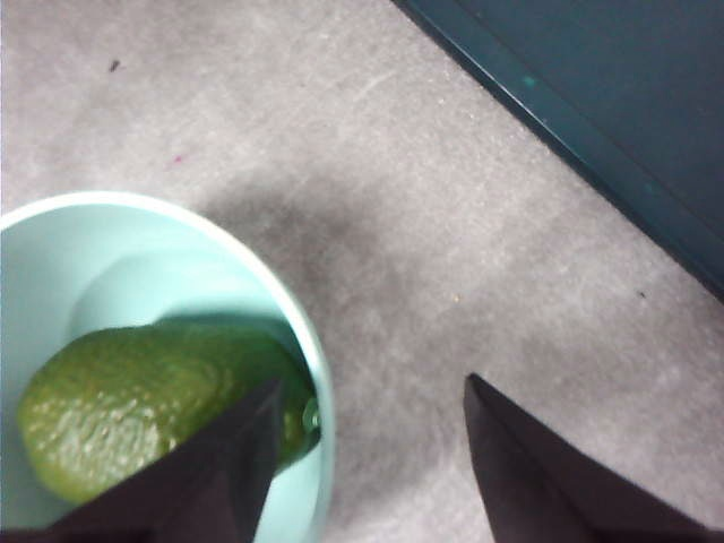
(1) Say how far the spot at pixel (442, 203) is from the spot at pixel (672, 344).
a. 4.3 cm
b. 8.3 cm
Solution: b
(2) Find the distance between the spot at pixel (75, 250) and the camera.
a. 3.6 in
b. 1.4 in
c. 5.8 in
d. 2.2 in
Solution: c
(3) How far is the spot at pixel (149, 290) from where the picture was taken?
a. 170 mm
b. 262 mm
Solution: a
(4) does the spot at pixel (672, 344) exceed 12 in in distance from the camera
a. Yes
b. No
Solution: b
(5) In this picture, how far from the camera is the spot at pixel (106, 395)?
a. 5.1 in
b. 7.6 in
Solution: a
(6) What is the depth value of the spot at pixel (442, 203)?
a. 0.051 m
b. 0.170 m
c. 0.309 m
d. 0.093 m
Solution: b
